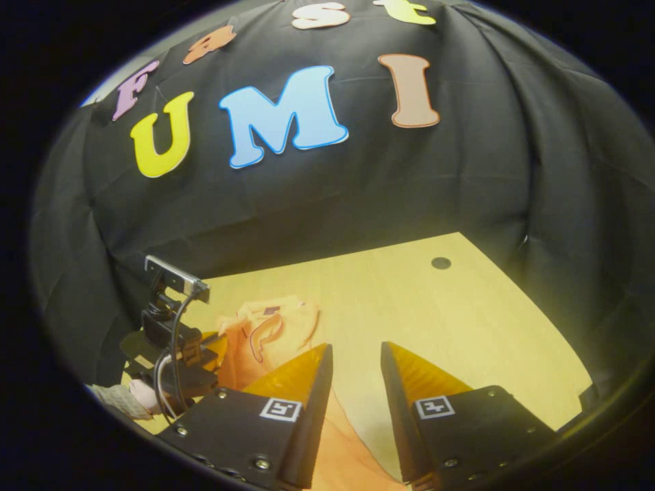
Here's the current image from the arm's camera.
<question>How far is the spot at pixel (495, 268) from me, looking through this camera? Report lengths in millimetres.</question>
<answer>432</answer>
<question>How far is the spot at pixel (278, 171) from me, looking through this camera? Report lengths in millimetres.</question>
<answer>568</answer>
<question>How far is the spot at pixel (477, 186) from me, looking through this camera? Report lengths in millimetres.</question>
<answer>543</answer>
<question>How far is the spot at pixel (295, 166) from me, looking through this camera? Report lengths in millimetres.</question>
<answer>562</answer>
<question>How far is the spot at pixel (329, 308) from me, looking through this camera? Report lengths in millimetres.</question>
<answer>477</answer>
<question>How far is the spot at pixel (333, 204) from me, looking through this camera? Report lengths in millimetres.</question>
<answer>615</answer>
